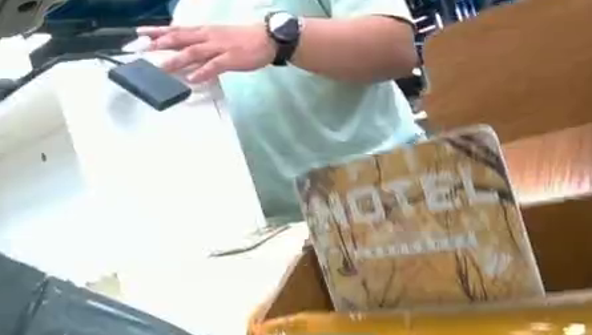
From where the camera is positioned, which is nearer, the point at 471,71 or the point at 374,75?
the point at 471,71

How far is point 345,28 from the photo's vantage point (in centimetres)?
72.7

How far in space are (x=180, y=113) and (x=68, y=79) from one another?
125 millimetres

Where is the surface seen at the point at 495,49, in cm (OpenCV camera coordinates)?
(8.8, -5.2, 24.0)

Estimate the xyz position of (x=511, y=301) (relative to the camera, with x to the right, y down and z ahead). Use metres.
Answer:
(0.043, 0.026, 0.111)

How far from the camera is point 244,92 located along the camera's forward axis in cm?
87.9

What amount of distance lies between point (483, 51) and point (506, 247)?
159mm

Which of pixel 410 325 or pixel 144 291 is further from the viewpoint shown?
pixel 144 291

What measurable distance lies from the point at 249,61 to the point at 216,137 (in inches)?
3.93

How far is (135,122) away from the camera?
63.9 centimetres

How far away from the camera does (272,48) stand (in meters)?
0.699

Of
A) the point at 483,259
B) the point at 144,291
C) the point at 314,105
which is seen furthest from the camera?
the point at 314,105

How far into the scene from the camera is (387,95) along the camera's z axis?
2.853ft

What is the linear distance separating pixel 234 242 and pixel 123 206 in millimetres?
133

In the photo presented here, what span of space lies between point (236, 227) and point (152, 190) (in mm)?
114

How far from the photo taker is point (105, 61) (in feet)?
2.064

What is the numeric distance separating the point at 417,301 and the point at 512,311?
0.022m

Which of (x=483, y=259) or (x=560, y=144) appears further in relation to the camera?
(x=560, y=144)

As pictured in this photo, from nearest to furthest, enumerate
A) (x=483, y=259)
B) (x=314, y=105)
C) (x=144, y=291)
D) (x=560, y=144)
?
(x=483, y=259)
(x=560, y=144)
(x=144, y=291)
(x=314, y=105)

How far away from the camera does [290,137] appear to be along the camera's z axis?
871 millimetres

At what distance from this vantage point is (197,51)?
0.661m

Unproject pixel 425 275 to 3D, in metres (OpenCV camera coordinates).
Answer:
(0.027, 0.023, 0.119)

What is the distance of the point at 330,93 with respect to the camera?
0.848 metres
